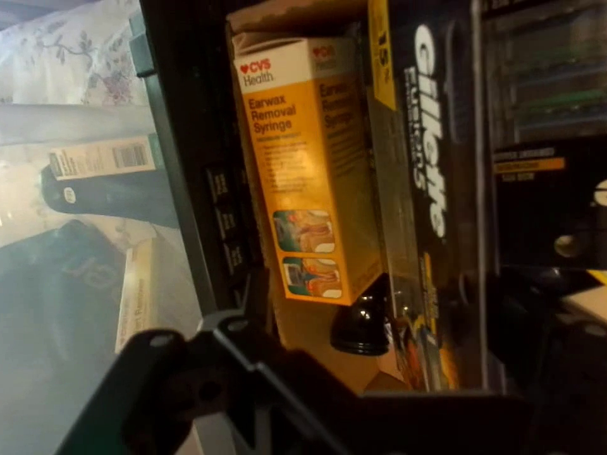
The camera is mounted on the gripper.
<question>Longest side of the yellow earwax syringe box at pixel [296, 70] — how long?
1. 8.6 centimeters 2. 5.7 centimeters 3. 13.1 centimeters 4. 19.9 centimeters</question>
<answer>3</answer>
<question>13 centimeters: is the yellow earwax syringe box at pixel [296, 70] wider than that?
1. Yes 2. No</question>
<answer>2</answer>
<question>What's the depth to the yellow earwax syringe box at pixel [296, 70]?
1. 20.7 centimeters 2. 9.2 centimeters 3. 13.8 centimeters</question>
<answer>1</answer>
